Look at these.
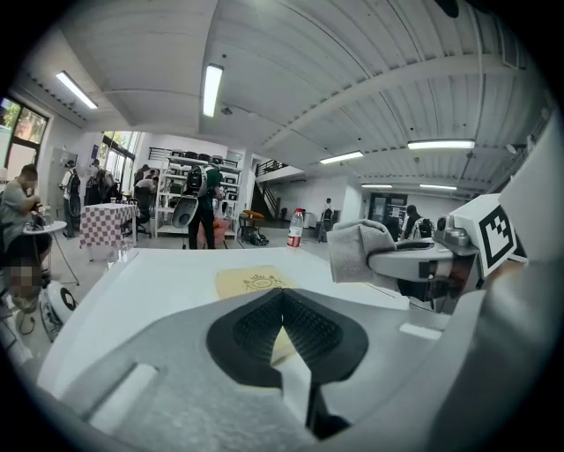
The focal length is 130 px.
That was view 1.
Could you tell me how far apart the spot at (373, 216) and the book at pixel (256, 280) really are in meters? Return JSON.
{"estimate_m": 6.98}
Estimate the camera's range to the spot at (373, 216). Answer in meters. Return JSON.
{"estimate_m": 5.66}
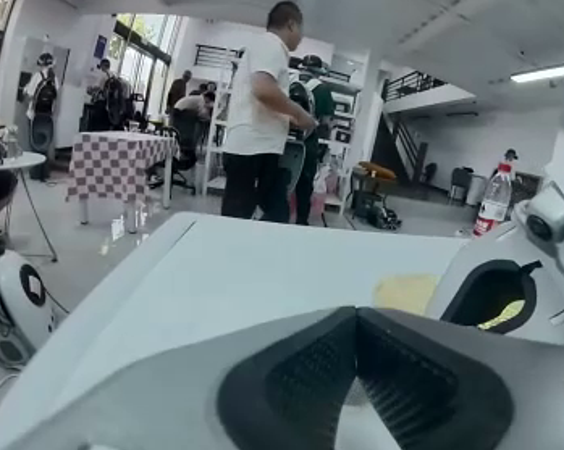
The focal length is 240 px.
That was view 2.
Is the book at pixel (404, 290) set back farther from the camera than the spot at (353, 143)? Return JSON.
{"estimate": false}
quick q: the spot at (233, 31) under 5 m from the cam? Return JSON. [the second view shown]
{"estimate": false}
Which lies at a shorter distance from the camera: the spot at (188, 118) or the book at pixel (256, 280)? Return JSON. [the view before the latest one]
{"estimate": "book at pixel (256, 280)"}
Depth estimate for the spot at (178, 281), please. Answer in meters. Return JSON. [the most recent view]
{"estimate_m": 0.31}
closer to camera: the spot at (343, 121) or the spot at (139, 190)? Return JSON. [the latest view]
{"estimate": "spot at (139, 190)"}
